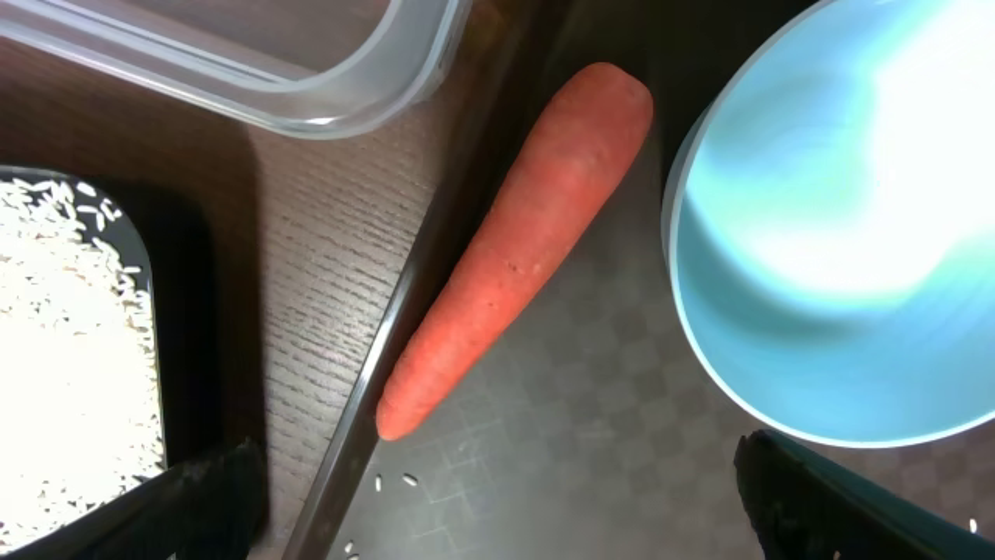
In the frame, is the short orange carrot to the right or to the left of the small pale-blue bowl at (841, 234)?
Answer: Left
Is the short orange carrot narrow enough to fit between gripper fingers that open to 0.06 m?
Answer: Yes
